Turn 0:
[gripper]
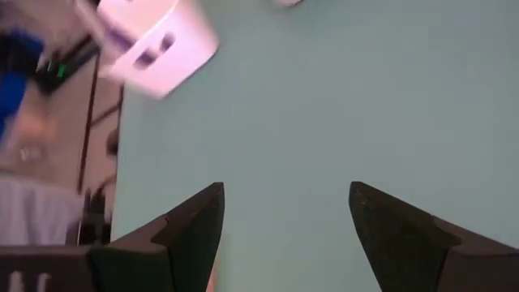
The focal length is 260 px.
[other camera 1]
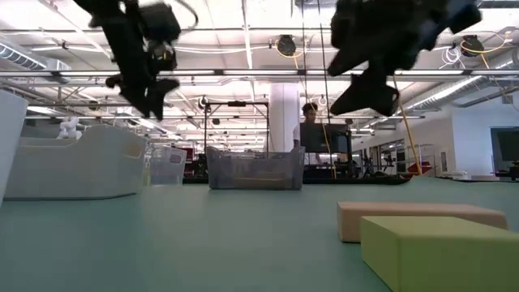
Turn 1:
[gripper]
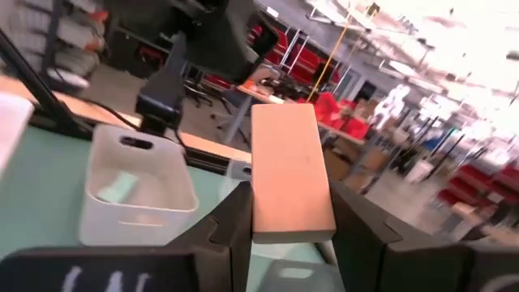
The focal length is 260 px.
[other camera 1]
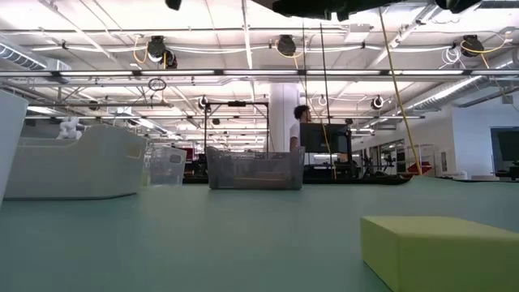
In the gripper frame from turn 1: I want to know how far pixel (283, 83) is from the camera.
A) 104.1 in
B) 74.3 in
A)
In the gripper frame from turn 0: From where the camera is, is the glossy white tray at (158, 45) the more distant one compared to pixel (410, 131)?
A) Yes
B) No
A)
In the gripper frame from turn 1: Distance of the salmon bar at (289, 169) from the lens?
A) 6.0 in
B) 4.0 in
B)
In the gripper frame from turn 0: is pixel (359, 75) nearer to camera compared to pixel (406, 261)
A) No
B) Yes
A)
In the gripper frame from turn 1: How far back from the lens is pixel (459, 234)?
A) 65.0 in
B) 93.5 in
B)
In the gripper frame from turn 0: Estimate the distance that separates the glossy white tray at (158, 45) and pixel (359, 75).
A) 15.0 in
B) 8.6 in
B)
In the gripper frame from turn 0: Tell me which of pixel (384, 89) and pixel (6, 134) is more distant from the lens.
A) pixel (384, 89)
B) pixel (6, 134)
B)
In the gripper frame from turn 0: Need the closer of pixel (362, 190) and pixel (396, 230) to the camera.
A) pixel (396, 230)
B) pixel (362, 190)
A)
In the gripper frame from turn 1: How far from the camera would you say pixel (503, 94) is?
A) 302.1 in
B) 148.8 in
B)
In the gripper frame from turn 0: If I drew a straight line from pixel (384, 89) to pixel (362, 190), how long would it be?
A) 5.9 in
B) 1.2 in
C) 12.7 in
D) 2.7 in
A)
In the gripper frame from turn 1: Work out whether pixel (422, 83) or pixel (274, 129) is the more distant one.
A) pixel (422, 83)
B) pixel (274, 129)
A)
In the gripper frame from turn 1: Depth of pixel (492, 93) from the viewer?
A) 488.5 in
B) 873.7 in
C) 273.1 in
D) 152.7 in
D)
